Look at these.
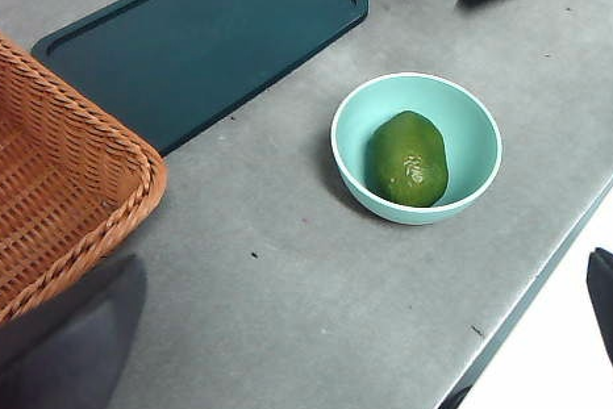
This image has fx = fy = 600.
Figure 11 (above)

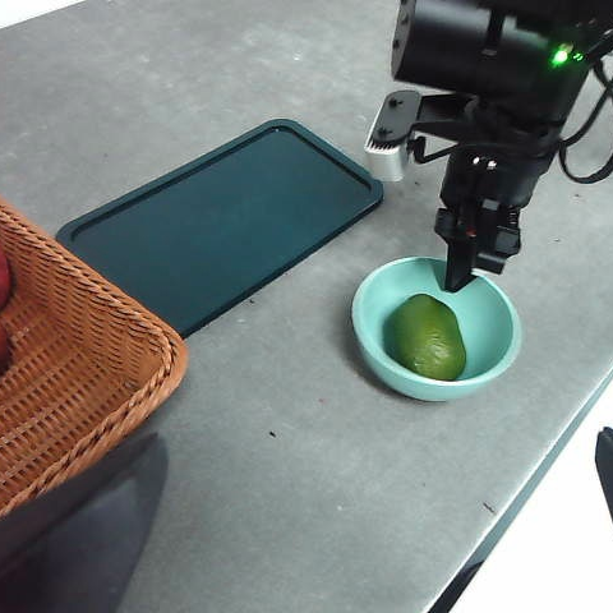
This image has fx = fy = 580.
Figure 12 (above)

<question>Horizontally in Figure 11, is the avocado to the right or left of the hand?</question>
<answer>Right.</answer>
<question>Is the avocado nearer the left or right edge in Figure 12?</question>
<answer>Right.</answer>
